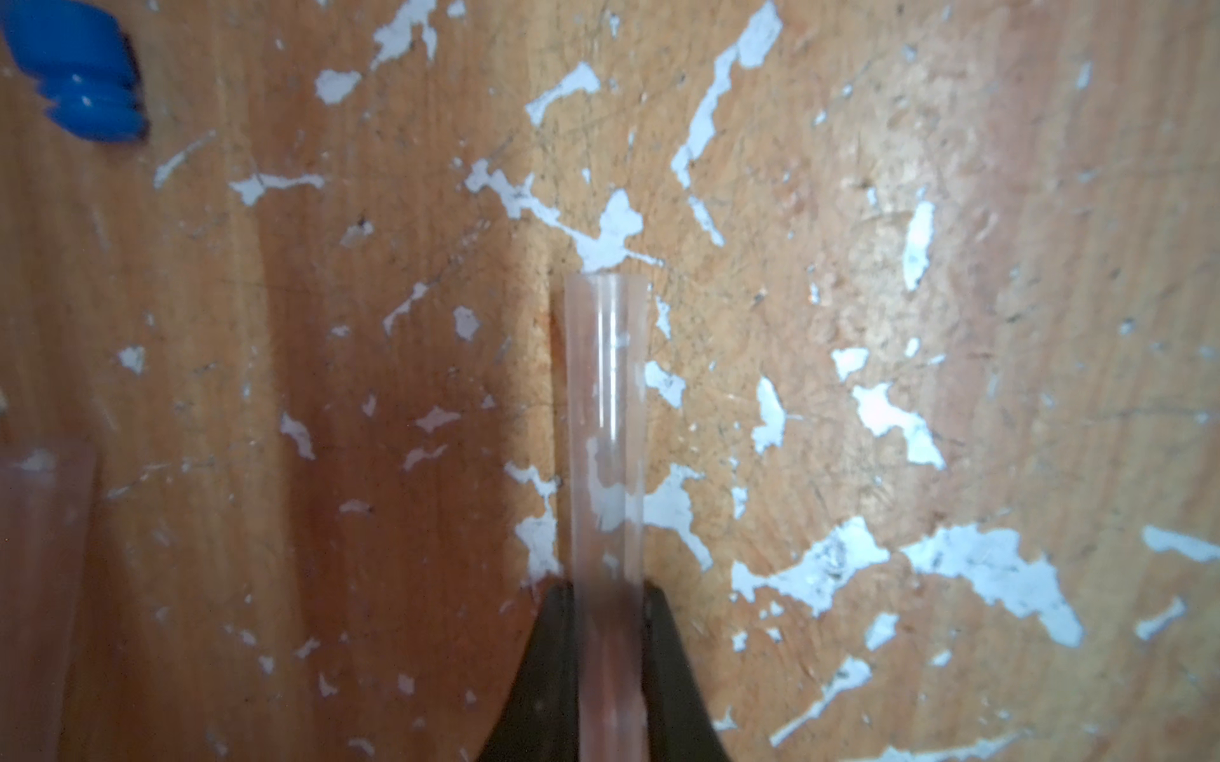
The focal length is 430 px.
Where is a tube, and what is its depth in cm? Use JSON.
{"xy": [595, 451], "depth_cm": 8.4}
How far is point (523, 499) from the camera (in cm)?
9.7
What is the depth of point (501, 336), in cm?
9.1
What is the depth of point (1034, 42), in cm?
7.3
